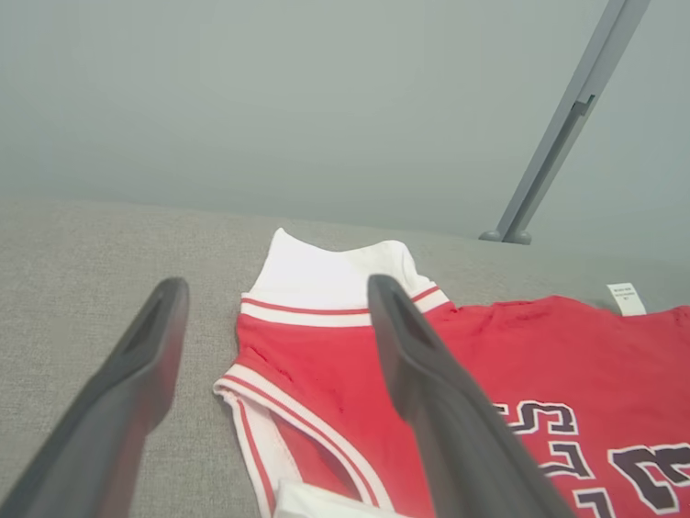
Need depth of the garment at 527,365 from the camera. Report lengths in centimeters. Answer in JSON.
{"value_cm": 32.2}
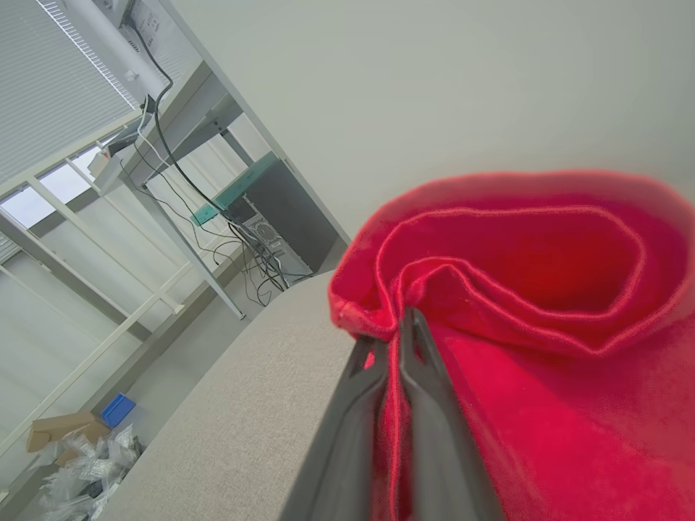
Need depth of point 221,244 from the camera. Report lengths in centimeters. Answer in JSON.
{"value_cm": 281.3}
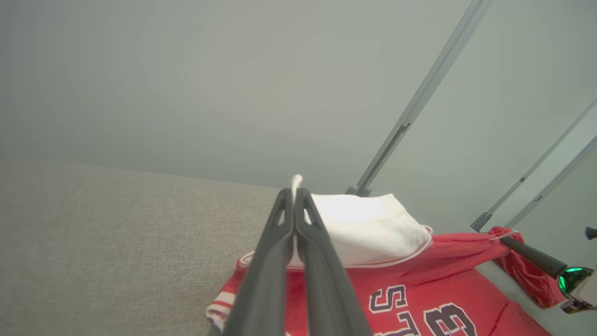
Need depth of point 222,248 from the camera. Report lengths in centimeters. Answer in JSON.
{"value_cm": 22.8}
